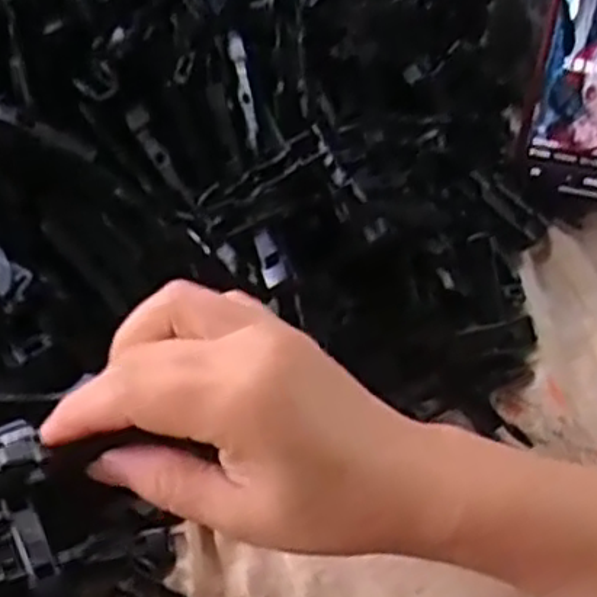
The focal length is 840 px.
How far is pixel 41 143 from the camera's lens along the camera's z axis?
0.337 meters

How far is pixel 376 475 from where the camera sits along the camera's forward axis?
10.32 inches

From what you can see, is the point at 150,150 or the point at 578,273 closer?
the point at 150,150

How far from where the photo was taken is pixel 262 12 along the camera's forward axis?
1.216 feet

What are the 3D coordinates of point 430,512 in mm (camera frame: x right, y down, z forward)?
(43, 70, 267)

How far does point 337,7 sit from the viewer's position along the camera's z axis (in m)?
0.377

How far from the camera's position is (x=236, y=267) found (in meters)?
0.345

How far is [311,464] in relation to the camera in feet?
0.844

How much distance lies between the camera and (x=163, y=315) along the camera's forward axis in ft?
0.940

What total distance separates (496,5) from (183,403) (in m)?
0.340

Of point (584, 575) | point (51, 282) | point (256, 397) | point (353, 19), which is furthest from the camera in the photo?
point (353, 19)

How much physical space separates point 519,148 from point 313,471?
0.827 ft

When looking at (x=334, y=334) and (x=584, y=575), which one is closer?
(x=584, y=575)

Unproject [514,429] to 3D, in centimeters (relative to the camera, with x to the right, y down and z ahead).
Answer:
(9.6, 5.8, 36.7)

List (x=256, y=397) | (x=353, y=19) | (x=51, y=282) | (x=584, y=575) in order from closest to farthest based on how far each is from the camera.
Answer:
(x=256, y=397)
(x=584, y=575)
(x=51, y=282)
(x=353, y=19)

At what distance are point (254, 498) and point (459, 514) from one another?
6.8 cm

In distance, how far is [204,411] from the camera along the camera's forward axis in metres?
0.257

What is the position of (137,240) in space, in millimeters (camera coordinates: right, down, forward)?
(-64, -22, 343)

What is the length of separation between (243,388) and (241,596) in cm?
11.4

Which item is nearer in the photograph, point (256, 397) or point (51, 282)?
point (256, 397)

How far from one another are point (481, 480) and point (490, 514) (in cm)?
1.2

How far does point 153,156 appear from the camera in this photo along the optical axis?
35.4cm
